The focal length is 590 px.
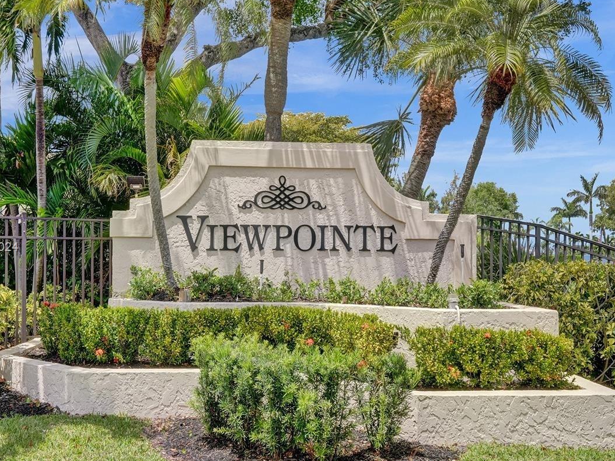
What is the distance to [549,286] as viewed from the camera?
29.9 feet

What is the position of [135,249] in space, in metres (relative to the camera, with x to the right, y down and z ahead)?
(-2.88, 0.32, 9.89)

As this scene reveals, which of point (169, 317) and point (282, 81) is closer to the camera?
point (169, 317)

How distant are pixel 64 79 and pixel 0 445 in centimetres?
1053

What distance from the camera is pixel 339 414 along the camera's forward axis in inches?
195

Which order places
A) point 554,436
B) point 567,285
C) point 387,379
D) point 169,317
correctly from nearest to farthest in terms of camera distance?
point 387,379, point 554,436, point 169,317, point 567,285

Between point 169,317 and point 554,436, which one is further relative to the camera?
point 169,317

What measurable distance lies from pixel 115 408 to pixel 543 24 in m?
8.89

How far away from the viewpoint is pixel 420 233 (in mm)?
10283

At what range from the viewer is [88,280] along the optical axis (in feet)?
41.5

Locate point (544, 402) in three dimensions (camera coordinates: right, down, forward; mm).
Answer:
(2444, 1775, 6120)

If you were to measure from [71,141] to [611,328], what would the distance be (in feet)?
38.1

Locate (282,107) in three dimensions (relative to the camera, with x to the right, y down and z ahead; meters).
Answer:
(-0.51, -2.49, 12.18)

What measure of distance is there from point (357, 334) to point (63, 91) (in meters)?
10.1

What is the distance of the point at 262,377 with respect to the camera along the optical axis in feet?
16.3

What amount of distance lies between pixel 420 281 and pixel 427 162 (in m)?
3.69

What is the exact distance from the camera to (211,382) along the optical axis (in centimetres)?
538

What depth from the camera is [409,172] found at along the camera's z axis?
13165mm

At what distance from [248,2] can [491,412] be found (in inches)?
288

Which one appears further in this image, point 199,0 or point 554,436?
point 199,0

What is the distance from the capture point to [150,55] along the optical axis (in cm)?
957

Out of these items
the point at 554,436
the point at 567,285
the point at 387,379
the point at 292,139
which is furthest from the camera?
the point at 292,139

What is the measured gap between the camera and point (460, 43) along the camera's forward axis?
389 inches
